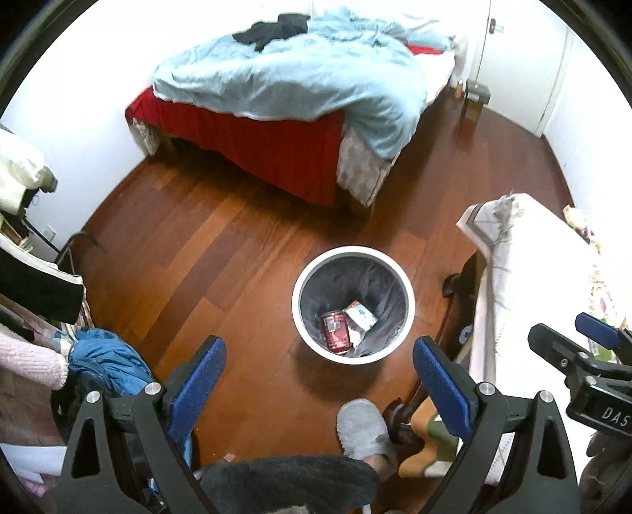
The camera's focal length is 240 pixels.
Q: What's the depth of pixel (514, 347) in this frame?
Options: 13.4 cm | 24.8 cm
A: 24.8 cm
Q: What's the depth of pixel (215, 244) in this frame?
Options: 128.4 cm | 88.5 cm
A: 88.5 cm
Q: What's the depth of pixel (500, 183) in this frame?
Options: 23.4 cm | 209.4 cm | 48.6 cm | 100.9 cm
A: 100.9 cm
